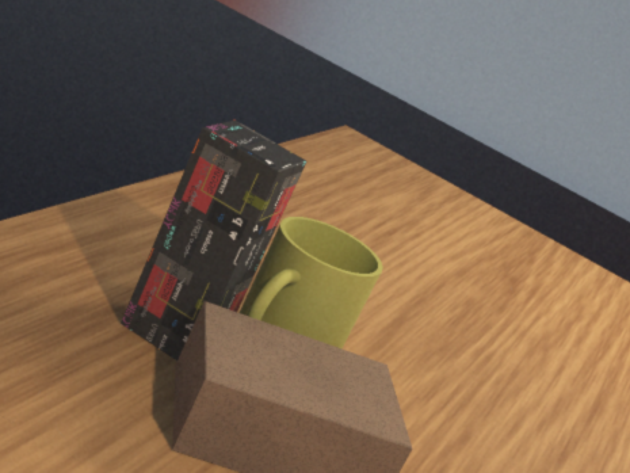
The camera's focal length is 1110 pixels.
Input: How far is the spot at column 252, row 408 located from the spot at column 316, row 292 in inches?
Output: 5.3 in
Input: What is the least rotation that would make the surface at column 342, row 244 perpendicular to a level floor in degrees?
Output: 0 degrees
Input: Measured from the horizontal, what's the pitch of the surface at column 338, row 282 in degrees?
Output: 90 degrees
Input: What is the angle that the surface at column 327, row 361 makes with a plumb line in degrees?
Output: 90 degrees
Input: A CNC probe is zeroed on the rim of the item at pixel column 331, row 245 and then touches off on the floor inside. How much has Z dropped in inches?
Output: 3.5 in
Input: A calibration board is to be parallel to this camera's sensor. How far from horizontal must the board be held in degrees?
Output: 70 degrees
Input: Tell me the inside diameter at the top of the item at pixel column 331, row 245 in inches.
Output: 2.9 in
